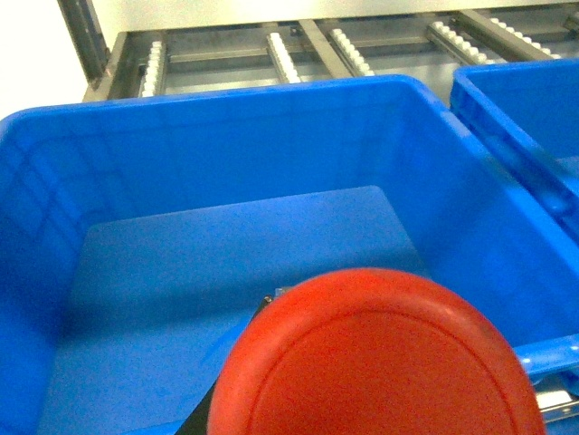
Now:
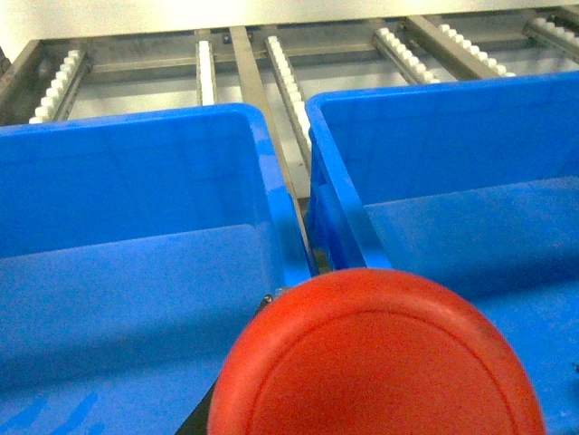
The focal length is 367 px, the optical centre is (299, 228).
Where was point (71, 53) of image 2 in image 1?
[154, 43]
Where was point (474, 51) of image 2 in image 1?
[528, 41]
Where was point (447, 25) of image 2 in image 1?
[496, 19]
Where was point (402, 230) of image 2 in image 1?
hidden
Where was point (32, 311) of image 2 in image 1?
[207, 256]
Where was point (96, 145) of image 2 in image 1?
[281, 108]
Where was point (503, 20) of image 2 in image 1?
[546, 13]
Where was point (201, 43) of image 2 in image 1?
[272, 34]
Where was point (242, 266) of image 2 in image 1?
[379, 220]
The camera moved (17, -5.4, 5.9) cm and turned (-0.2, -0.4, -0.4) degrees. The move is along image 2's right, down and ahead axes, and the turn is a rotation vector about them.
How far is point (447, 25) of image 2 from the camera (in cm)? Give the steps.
Match in image 1: (496, 19)
Lens distortion: small
Corrected for the turn = (496, 19) rotated by (0.2, 0.4, 0.4) degrees = (501, 18)
Disparity in x = 501 - 447 = 54 px
Pixels from centre = 501 - 299 = 202 px
Depth = (focal length × move right - pixels from centre × move ahead) / disparity = (367 × 17 - 202 × 5.9) / 54 = (6239 - 1191.8) / 54 = 5047.2 / 54 = 93.5 cm
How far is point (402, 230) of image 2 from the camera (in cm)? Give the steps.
Match in image 1: hidden, so can't triangulate
Depth ≈ 45.0 cm
